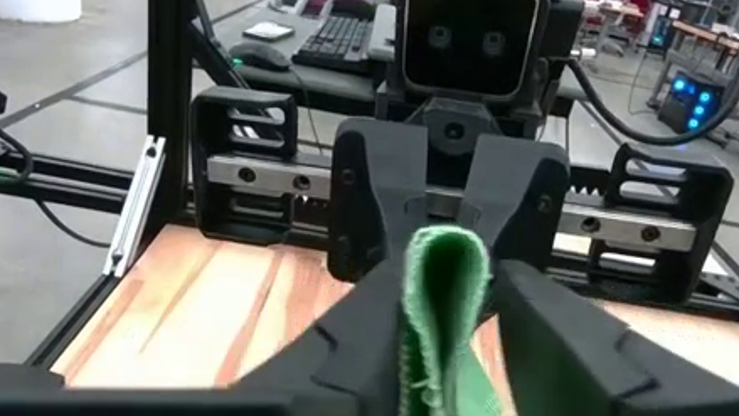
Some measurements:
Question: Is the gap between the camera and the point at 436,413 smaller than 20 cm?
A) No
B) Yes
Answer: B

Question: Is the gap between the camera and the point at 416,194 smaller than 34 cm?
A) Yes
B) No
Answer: A

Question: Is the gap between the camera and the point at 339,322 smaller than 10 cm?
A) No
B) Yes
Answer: B

